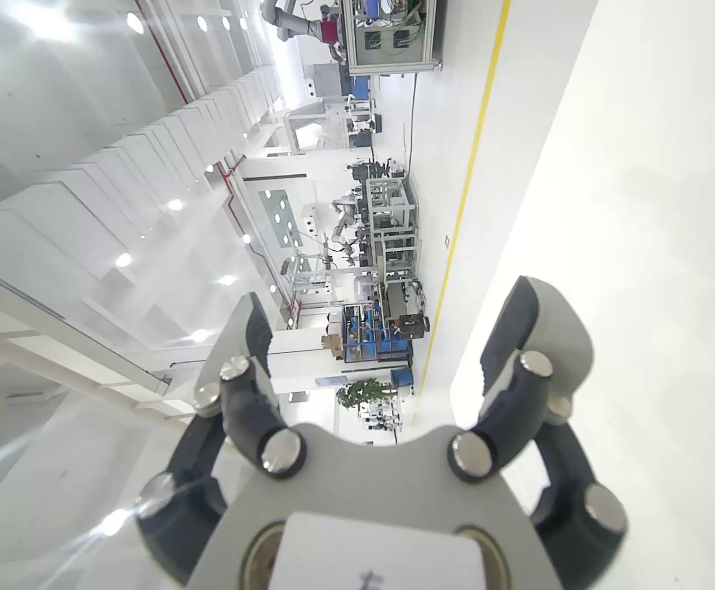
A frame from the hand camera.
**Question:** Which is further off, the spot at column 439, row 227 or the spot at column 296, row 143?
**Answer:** the spot at column 296, row 143

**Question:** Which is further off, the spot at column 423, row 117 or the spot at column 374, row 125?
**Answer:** the spot at column 374, row 125

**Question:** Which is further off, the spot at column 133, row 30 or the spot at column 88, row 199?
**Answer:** the spot at column 133, row 30

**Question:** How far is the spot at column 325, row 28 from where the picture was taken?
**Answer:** about 2.57 m

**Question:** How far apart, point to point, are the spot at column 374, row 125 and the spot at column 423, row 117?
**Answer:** about 2.36 m

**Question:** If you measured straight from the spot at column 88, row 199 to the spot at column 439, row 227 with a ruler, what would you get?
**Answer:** about 3.66 m

